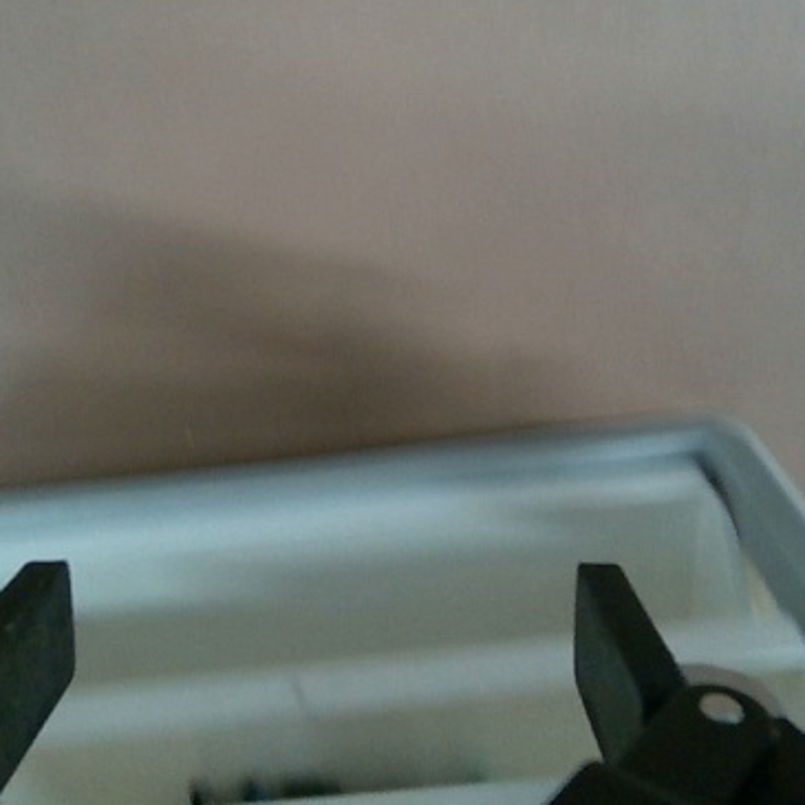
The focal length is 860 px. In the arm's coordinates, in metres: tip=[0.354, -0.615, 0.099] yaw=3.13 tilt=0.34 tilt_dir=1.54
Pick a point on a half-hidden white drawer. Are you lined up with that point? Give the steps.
Half-hidden white drawer: pixel (329, 512)
Spot straight below the gripper: (344, 346)
Gap right in the picture ≈ -0.005 m
Gap up in the picture ≈ -0.048 m
Picture right, in the arm's axes = (cos(yaw), sin(yaw)) = (cos(3.13), sin(3.13)) = (-1.000, 0.012)
Picture up, in the arm's axes = (-sin(yaw), cos(yaw)) = (-0.012, -1.000)
Move = gap right × picture right + gap up × picture up = -0.005 × (-1.000, 0.012) + (-0.048) × (-0.012, -1.000) = (0.006, 0.048) m
Target = tip + move = (0.354, -0.615) + (0.006, 0.048) = (0.360, -0.567) m
Distance to move = √(0.006² + 0.048²) = 0.048 m
Lined up (within 0.02 m)? 0.048 ≥ 0.02, so no
